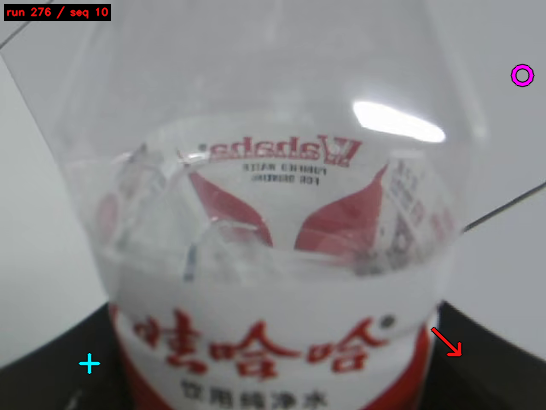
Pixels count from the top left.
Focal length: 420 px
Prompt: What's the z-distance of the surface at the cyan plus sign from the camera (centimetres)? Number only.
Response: 6.8

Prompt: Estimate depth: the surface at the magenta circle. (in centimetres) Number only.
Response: 28.2

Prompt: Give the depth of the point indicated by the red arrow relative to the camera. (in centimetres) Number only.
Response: 6.8

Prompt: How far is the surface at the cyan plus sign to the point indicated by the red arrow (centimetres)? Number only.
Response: 6.0

